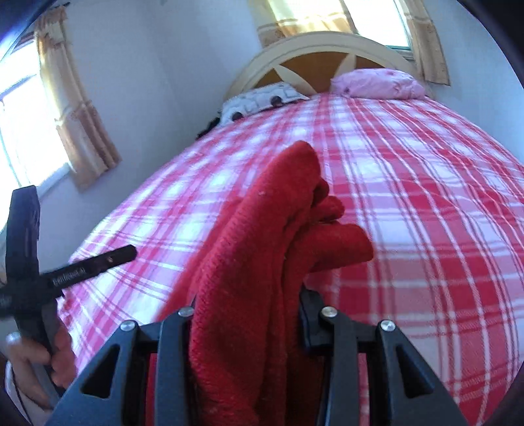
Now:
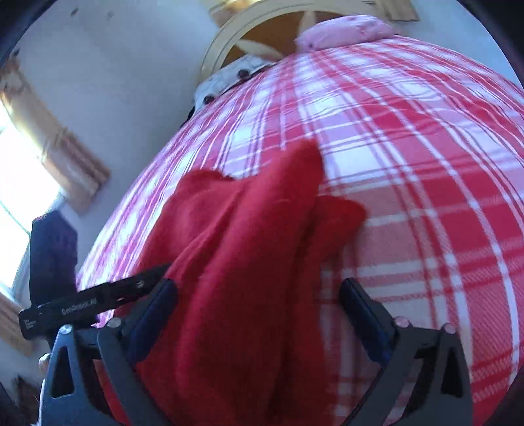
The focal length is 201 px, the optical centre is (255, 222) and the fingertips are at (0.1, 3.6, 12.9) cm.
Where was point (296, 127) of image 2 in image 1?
[343, 184]
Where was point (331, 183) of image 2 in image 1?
[376, 248]
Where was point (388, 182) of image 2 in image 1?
[417, 256]
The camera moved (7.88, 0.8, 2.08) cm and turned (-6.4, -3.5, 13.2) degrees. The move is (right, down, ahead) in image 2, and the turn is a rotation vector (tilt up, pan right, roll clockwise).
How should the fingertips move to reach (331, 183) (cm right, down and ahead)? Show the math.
Match in image 1: (376, 248)
Lens distortion: too large to triangulate
Depth ≈ 15.5 cm
Right of the camera ≈ 6.3 cm
Down from the camera ≈ -3.2 cm
Offset = (right, down, depth) − fingertips = (6.3, -3.2, 15.5) − (0.1, 3.6, 12.9) = (6.2, -6.8, 2.6) cm
If I closed now, would that point be between the fingertips? no
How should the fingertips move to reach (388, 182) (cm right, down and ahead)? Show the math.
Match in image 1: (417, 256)
Lens distortion: too large to triangulate
Depth ≈ 12.3 cm
Right of the camera ≈ 9.9 cm
Down from the camera ≈ -3.0 cm
Offset = (right, down, depth) − fingertips = (9.9, -3.0, 12.3) − (0.1, 3.6, 12.9) = (9.8, -6.6, -0.6) cm
If I closed now, would that point be between the fingertips? no
